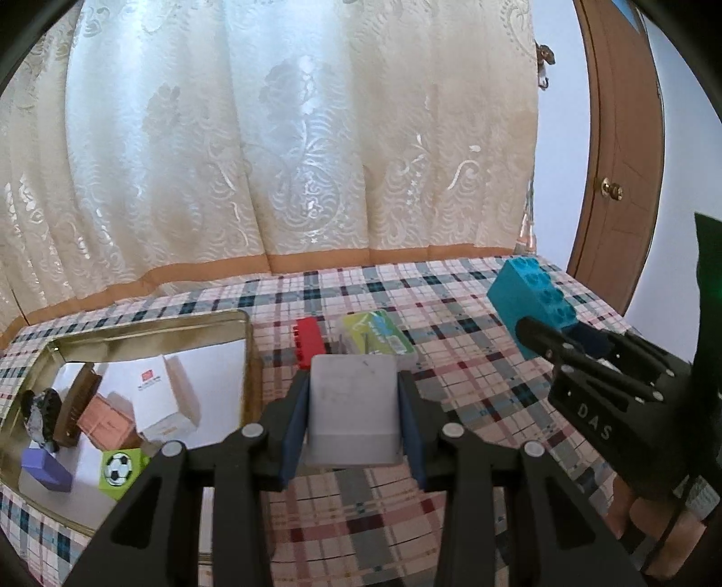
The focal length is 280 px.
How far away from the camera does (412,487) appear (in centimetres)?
15.0

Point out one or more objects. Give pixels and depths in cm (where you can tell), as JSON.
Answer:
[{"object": "green label", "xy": [377, 337], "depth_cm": 23.8}, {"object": "green football cube", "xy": [120, 468]}, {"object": "white block", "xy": [351, 407], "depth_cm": 10.3}, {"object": "gold tin", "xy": [250, 360], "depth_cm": 18.6}, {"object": "red brick", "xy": [308, 340], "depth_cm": 23.0}, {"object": "purple block", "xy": [45, 465]}]

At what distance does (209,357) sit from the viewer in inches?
9.21

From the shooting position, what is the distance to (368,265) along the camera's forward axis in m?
0.417

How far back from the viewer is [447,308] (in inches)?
12.76

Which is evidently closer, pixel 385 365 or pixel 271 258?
pixel 385 365

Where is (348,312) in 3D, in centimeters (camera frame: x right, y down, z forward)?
(-0.6, 0.4, 31.6)

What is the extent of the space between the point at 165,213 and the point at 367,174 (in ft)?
0.949

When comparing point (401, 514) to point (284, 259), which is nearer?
point (401, 514)

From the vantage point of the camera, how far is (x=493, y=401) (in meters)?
0.206

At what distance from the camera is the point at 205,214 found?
312mm

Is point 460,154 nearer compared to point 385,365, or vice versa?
point 385,365

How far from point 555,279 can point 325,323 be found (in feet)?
1.368

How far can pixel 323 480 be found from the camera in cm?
15.6

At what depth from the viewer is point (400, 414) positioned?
102 mm

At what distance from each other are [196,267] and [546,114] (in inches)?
28.61

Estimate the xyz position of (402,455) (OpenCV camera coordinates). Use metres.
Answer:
(0.020, 0.059, 0.098)

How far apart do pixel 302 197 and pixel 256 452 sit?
1.065ft
